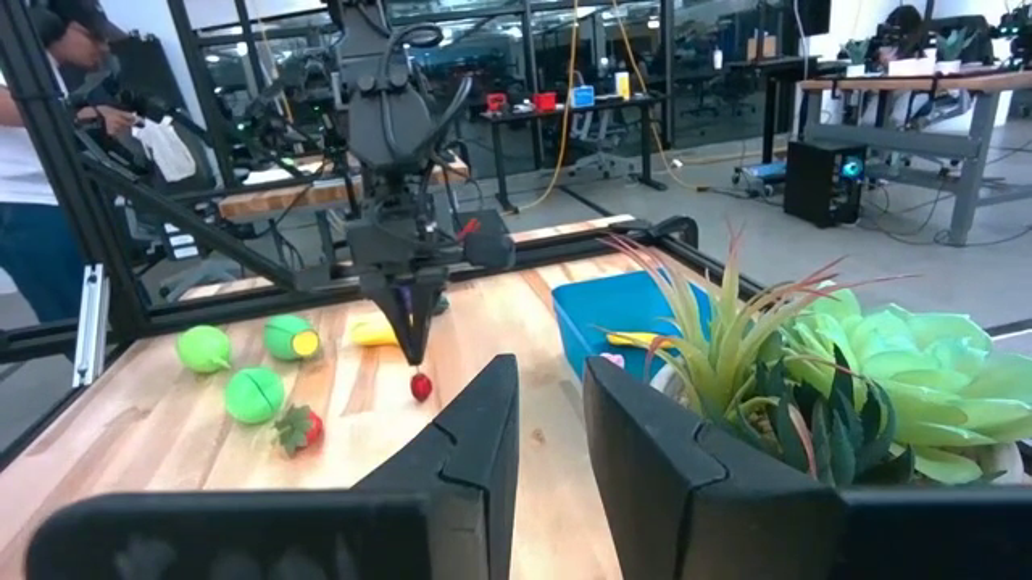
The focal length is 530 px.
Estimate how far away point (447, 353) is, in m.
0.55
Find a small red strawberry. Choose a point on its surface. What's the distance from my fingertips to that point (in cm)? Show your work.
Where the fingertips would meet: at (565, 375), depth ≈ 10.9 cm
Small red strawberry: at (299, 427), depth ≈ 42.2 cm
Forward = object depth - fingertip depth = 42.2 - 10.9 = 31.3 cm
Right of the fingertips ≈ -18.4 cm
Down from the fingertips ≈ 9.6 cm
Straight-line distance = √(forward² + right² + down²) = √(31.3² + (-18.4)² + 9.6²) = 37.6 cm
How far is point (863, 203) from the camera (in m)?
3.27
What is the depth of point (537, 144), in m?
4.67
